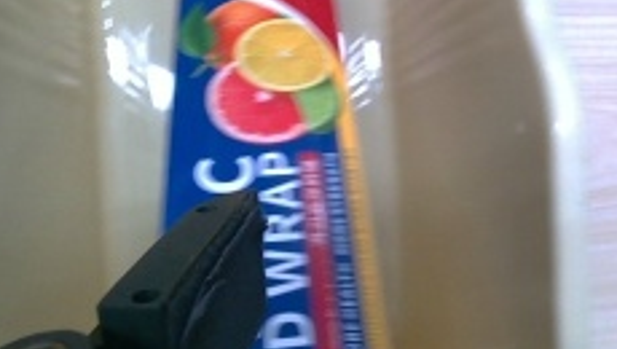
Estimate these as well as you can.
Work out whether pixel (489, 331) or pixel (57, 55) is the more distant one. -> pixel (57, 55)
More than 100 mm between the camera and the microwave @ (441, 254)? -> no microwave in this image
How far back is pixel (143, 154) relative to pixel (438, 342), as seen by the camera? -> 41 mm
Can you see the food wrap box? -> yes
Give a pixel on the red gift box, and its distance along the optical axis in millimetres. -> no red gift box in view
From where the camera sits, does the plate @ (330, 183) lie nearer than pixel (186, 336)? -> not visible
